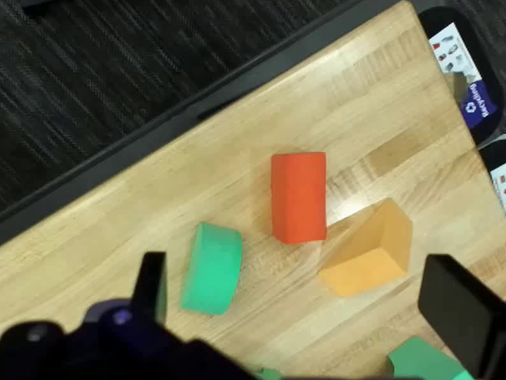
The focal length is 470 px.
how long the red block at pixel 298,167 is? (in meters) Use a full sentence.
The object referred to as the red block at pixel 298,167 is roughly 0.075m long.

depth from camera for the red block at pixel 298,167
(in meters) Use a full sentence.
From the lens, the red block at pixel 298,167 is about 0.384m away.

Estimate the true distance between the green half-round block at pixel 216,260 and the red block at pixel 298,167. (in meters) Use a full sentence.
The green half-round block at pixel 216,260 and the red block at pixel 298,167 sit about 0.102m from each other.

